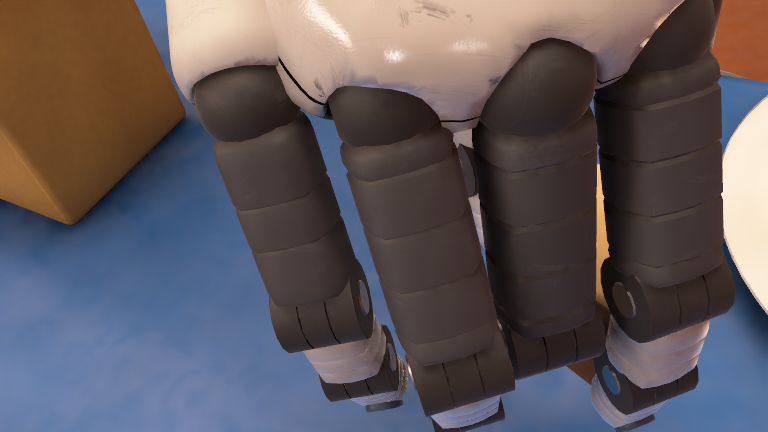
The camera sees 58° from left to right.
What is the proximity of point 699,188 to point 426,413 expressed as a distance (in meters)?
0.077

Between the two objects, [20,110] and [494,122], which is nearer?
[494,122]

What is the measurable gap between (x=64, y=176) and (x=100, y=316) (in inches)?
3.79

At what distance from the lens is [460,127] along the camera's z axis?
0.447ft

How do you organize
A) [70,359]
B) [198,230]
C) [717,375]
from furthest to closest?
[198,230] > [70,359] > [717,375]

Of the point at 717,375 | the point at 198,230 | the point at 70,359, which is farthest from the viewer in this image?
the point at 198,230

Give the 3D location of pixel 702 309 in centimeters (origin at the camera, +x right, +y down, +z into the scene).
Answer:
(7.4, 2.2, 16.3)

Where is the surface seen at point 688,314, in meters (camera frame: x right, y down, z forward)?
(0.071, 0.023, 0.162)

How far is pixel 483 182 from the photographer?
14.8 cm

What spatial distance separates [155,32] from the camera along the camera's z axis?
60.5 cm

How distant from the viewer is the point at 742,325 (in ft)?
1.071

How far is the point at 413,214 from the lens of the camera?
0.137 m

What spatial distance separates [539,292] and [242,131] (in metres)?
0.074

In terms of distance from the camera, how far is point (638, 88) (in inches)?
5.48

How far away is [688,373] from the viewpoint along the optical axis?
0.616ft

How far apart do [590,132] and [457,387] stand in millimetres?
62

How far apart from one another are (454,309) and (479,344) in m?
0.011

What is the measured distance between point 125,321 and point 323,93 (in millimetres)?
301

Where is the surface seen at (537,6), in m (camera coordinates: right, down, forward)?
(0.027, -0.037, 0.124)

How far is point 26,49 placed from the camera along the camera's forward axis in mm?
387

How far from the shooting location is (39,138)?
0.408 m

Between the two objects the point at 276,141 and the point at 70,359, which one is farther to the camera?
the point at 70,359

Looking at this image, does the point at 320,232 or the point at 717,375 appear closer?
the point at 320,232
